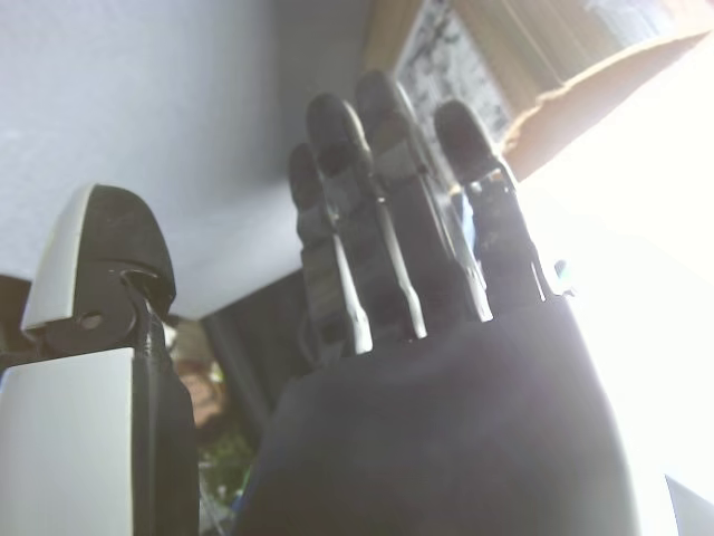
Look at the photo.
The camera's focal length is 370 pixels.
Which would the camera see as farther away: the point at [225, 91] or the point at [642, 40]?
the point at [225, 91]
Estimate the distance between the camera and the point at [102, 67]. (Unit: cm)
18.5 centimetres
Give me the direct distance from the point at [588, 66] to the point at [225, 91]. (Unit: cm)
21.5 centimetres
how far past the point at [588, 66] is the point at [473, 84], depth-wise
(Unit: cm)
2.5 centimetres
Measure the point at [102, 67] to the point at [642, 40], straight line. (Unit: cm)
27.4 centimetres
For this image, determine the depth of the point at [523, 29]. (Unit: cm)
17.0 centimetres
Are the camera and the point at [254, 29] less than 11 centimetres apart? True or false?
false
What's the straight distance from the point at [473, 84] over to the point at [254, 29] (cm)?
12.9 centimetres
